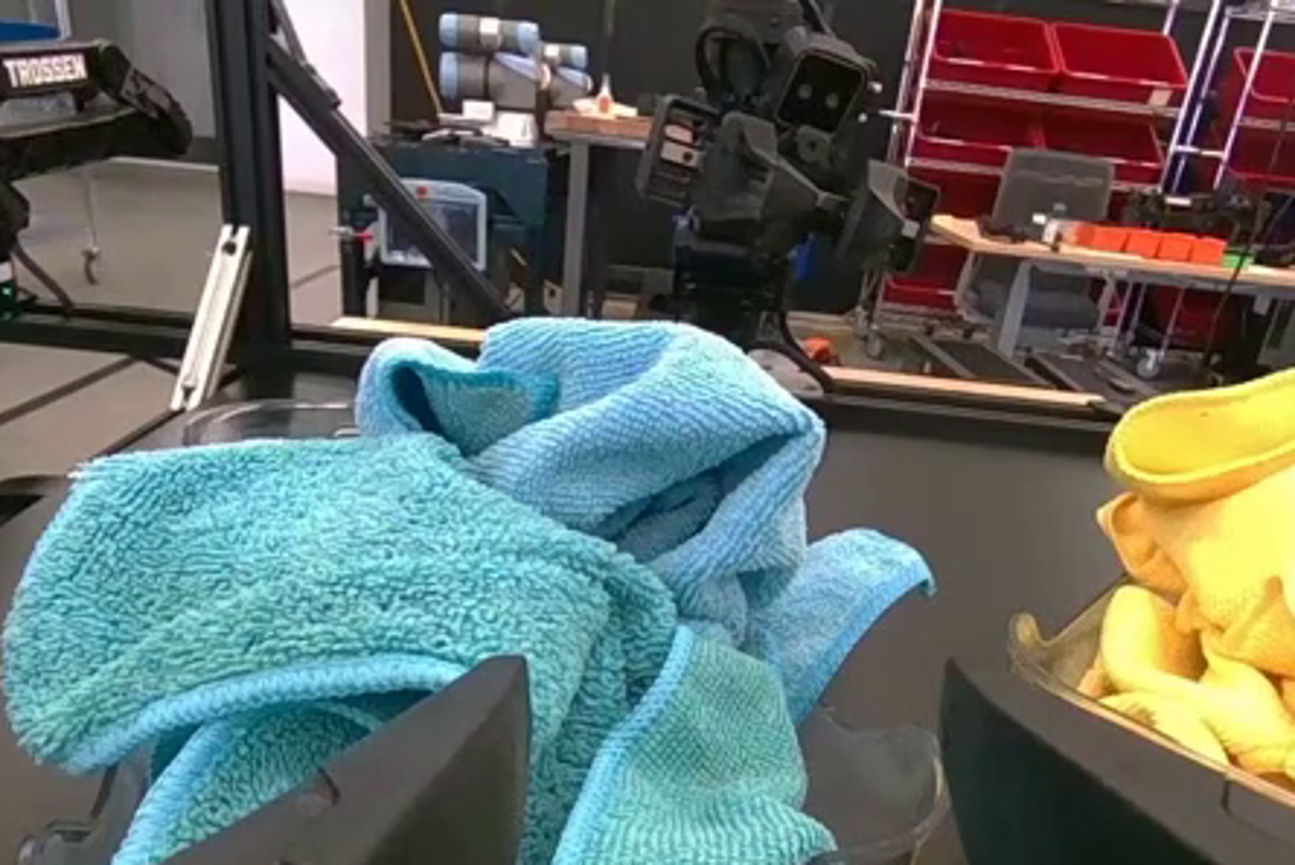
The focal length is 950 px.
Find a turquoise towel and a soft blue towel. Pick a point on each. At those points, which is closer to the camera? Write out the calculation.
Turquoise towel: pixel (272, 583), depth ≈ 19.4 cm
Soft blue towel: pixel (621, 420), depth ≈ 21.9 cm
Compare the depths: 19.4 < 21.9
Closer to the camera: turquoise towel
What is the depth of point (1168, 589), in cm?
31.7
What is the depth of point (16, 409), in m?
2.966
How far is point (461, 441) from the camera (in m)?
0.236
